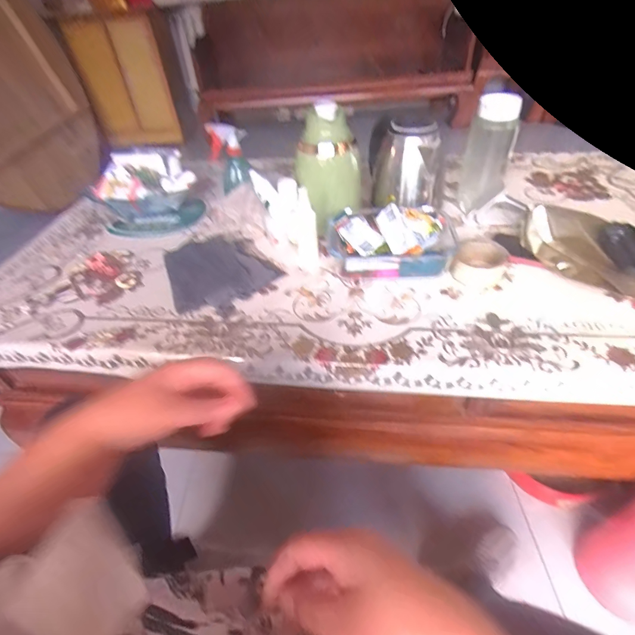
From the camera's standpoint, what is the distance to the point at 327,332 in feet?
1.827

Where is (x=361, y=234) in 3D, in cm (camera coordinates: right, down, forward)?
(7.6, -14.3, 62.7)

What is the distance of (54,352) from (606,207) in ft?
3.606

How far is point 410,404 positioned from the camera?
2.020 feet

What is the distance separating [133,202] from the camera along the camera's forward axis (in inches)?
31.15

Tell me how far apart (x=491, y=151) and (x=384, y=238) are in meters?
0.330

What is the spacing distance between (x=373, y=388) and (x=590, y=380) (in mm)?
282

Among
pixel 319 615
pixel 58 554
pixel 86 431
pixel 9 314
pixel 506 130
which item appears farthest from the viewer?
pixel 506 130

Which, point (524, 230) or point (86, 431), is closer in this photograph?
point (86, 431)

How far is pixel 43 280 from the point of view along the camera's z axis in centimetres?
70.3

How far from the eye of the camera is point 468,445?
2.122ft

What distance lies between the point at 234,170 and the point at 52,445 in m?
0.681

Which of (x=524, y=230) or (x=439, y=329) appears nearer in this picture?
(x=439, y=329)

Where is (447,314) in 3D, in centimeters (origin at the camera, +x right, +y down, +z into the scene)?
(20.3, -0.5, 56.6)

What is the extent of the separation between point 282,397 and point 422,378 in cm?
23.1

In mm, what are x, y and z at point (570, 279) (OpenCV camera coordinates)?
(411, -61, 588)

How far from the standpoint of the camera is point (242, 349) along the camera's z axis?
1.760ft

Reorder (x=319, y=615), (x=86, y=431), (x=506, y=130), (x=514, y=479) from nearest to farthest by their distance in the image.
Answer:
(x=319, y=615)
(x=86, y=431)
(x=506, y=130)
(x=514, y=479)

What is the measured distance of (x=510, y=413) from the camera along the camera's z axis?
594 mm

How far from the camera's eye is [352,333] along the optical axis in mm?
550

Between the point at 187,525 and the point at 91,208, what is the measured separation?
2.689 feet

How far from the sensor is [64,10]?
177.4 cm

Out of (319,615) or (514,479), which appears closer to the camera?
(319,615)
